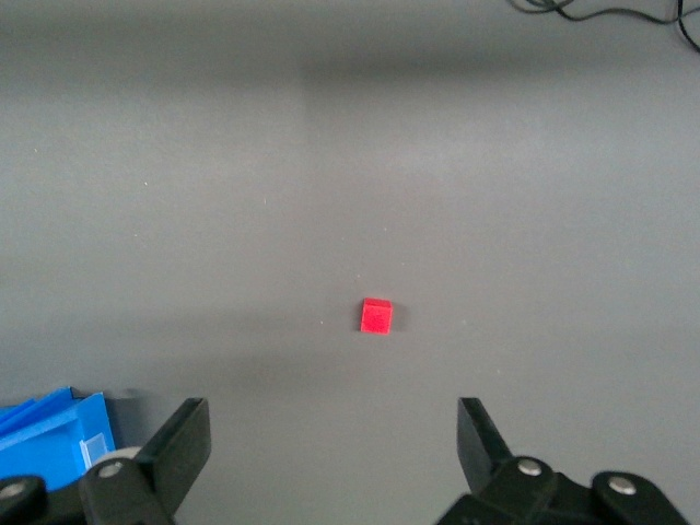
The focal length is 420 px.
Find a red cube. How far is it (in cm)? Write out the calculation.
Location: (375, 308)
Opposite edges: (374, 332), (378, 299)
Apparent size = sqrt((378 - 374)^2 + (332 - 299)^2) = 33 px
Physical size ≈ 4.5 cm
Depth = focal length * physical size / apparent size = 420 * 4.5 / 33 = 57.3 cm
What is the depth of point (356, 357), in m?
0.58
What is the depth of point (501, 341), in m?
0.57
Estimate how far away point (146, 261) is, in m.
0.57
